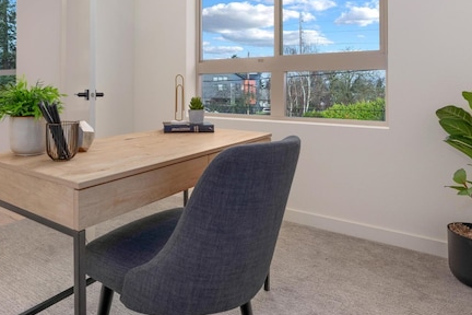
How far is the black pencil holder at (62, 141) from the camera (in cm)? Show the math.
Edge pixels: (62, 121), (62, 160)
True size ≈ 12.0 cm
Apparent size = 160 - 121 = 39 px
Focal length ≈ 350 px
Distance from the camera = focal length · true size / apparent size = 350 · 12.0 / 39 = 107.7 cm
